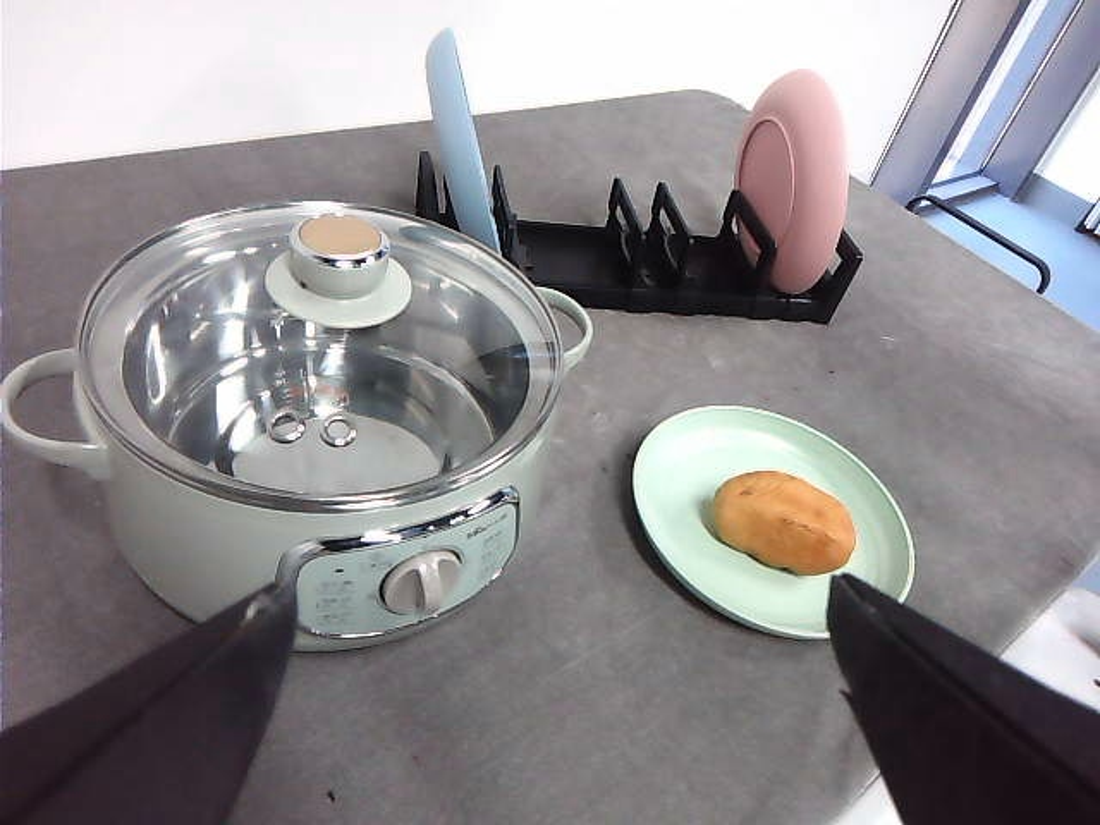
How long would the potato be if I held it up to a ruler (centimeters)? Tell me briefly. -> The length of the potato is about 9.4 cm.
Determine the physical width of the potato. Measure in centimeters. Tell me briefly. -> The physical width of the potato comes out to 6.1 cm.
